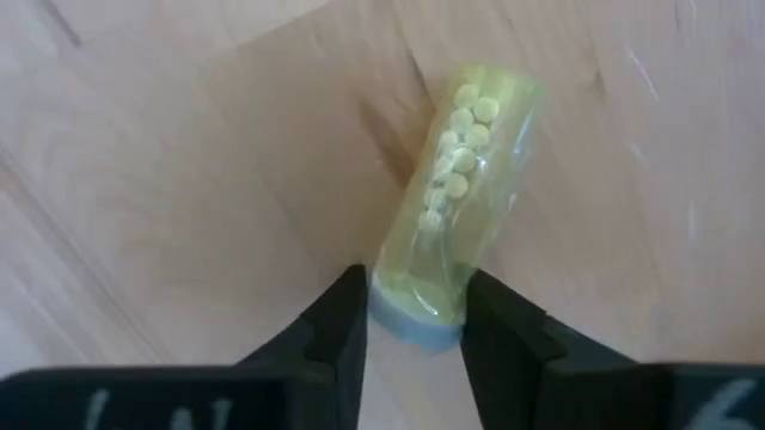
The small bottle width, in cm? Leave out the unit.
2.7
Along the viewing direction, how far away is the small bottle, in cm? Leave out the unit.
9.7
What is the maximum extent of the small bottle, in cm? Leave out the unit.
7.0
